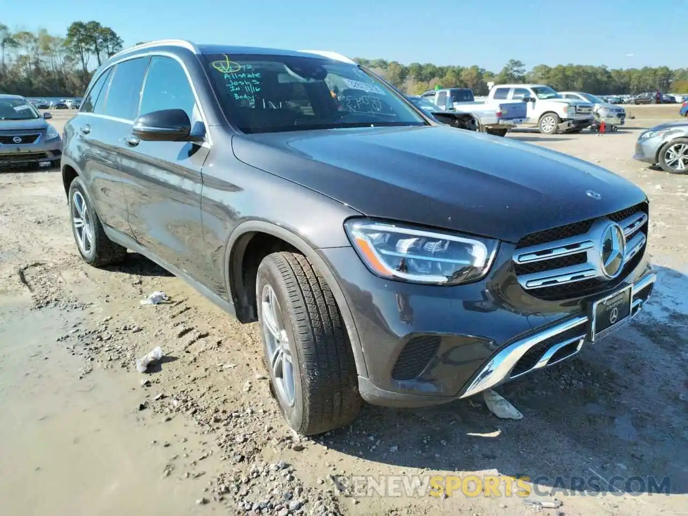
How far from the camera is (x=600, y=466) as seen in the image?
7.40ft

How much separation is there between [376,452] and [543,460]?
71 centimetres

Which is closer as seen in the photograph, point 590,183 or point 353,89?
point 590,183

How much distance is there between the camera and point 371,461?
233cm

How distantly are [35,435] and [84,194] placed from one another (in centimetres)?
265

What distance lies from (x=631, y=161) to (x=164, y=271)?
10.2 metres

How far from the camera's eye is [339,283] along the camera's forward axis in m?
1.99

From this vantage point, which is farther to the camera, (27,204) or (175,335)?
(27,204)

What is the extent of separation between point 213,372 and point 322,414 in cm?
107

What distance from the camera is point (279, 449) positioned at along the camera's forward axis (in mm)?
2396

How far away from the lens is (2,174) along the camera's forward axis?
11070 mm

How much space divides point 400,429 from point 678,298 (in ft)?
8.71

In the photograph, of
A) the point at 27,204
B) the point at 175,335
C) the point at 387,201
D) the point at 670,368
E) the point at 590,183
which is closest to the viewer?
the point at 387,201

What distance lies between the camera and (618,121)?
70.9 ft

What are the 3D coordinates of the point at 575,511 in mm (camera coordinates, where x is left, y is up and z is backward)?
(-876, -957, -2031)

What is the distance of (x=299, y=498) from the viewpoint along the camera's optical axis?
2113 millimetres

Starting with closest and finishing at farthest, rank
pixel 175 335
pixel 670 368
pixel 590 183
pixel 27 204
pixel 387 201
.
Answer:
pixel 387 201 < pixel 590 183 < pixel 670 368 < pixel 175 335 < pixel 27 204

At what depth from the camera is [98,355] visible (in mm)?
3309

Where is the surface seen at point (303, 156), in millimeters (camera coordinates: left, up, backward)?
(181, 453, -2395)

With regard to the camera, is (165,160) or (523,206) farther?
(165,160)

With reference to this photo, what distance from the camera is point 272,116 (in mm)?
2955

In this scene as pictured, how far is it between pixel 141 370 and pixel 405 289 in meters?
1.93

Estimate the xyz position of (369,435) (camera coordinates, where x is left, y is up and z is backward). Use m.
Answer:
(-0.12, -0.82, -2.50)
